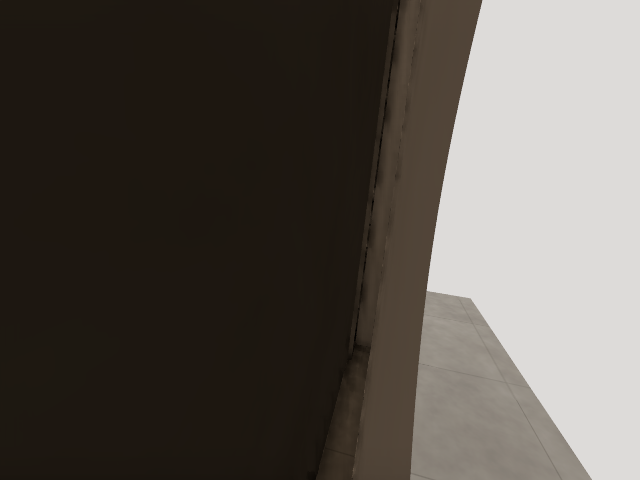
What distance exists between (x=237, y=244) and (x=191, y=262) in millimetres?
49

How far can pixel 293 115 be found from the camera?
0.27 meters

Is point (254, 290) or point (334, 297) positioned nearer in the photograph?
point (254, 290)

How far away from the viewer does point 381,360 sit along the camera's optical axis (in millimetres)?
68

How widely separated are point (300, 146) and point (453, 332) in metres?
1.82

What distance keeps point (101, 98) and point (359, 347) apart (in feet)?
5.20

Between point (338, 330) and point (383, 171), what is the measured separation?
80.0cm

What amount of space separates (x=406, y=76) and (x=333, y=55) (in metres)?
1.08

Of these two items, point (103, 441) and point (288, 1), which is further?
point (288, 1)

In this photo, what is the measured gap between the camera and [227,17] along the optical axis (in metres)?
0.16

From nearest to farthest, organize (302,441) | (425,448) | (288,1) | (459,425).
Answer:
(288,1) < (302,441) < (425,448) < (459,425)

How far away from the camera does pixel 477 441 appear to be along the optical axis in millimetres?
1031

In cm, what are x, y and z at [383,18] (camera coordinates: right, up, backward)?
(18.8, 65.5, -88.7)

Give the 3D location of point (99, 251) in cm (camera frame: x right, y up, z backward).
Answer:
(-7.8, -0.4, -10.6)

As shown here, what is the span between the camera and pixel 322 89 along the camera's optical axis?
0.36 meters

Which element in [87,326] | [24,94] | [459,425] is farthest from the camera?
[459,425]

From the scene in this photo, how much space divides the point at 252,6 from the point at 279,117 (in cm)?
7.5

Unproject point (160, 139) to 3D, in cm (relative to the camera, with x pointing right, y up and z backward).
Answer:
(-6.7, 4.2, -12.6)

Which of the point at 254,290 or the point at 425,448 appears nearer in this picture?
the point at 254,290

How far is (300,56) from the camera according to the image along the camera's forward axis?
0.887 feet

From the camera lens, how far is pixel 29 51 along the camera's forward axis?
79 mm

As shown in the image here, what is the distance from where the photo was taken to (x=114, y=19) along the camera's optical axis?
10.0 cm

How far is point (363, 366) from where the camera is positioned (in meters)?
1.39
